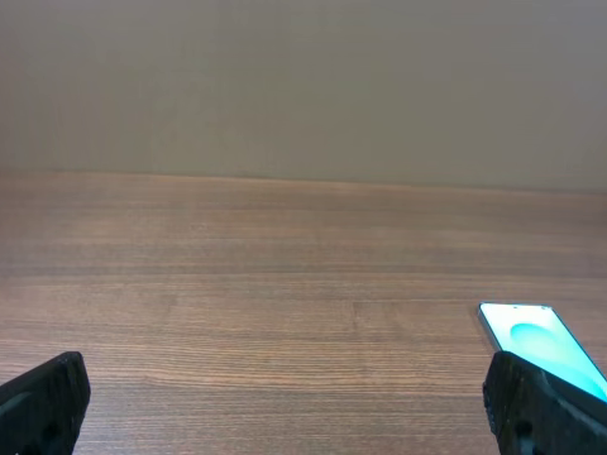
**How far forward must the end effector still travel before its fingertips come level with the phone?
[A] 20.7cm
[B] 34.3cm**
A

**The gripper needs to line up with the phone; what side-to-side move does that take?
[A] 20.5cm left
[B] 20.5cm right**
B

